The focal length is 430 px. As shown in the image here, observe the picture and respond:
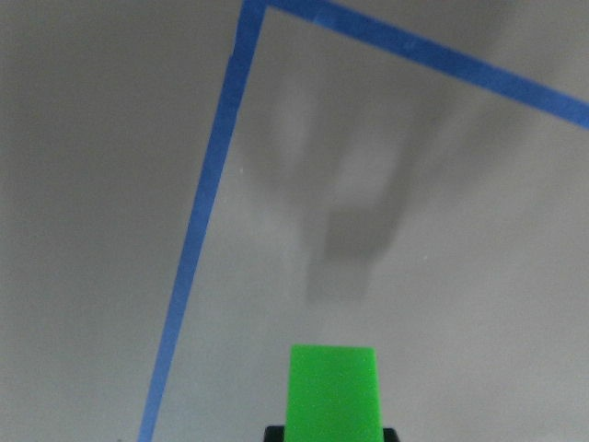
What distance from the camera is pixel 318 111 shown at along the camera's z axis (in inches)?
7.91

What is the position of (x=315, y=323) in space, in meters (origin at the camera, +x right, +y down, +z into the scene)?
(0.012, 0.065, 0.267)

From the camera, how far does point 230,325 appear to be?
269mm

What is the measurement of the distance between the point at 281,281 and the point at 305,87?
112mm

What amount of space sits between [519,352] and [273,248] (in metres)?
0.176

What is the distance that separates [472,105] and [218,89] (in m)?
0.118

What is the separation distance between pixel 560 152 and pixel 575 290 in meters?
0.092

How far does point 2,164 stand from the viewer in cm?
21.5

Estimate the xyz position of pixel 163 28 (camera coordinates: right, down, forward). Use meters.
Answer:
(-0.057, -0.082, 0.182)

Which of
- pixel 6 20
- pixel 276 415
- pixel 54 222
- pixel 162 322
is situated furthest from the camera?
pixel 276 415

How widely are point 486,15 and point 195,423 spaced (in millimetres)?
315

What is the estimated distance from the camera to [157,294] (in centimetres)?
25.7

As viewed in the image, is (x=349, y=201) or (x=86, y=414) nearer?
(x=349, y=201)

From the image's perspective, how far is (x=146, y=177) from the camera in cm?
21.8

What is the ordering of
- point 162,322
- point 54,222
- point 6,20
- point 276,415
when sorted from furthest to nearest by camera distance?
point 276,415 > point 162,322 > point 54,222 > point 6,20

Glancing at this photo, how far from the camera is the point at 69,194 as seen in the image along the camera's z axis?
22.3cm

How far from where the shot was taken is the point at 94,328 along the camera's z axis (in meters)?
0.271

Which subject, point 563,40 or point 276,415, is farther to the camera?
point 276,415

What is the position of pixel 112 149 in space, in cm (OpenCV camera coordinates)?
(-9.0, -3.5, 21.1)

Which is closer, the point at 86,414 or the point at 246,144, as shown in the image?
the point at 246,144

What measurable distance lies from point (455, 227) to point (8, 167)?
0.770 feet

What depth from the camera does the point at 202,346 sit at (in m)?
0.278

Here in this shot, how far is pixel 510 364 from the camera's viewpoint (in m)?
0.280
